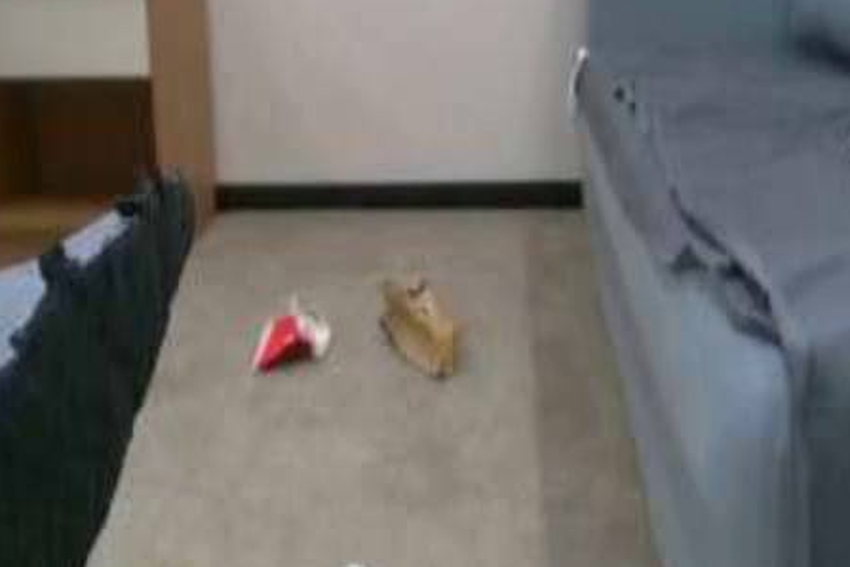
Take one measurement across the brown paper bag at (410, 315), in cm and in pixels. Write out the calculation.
Physical size ≈ 17.9 cm
Endpoints: (386, 281), (452, 374)
Size in pixels = √((452 − 386)² + (374 − 281)²) = 114 px
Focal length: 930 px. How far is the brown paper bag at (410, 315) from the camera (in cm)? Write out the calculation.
Distance from the camera = focal length × physical size ÷ size in pixels = 930 × 17.9 ÷ 114 = 146.0 cm
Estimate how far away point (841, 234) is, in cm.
72.3
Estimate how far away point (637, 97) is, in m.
1.22
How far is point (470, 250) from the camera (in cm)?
187.0
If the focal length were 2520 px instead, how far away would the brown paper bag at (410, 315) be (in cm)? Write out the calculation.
Distance from the camera = focal length × physical size ÷ size in pixels = 2520 × 17.9 ÷ 114 = 395.7 cm
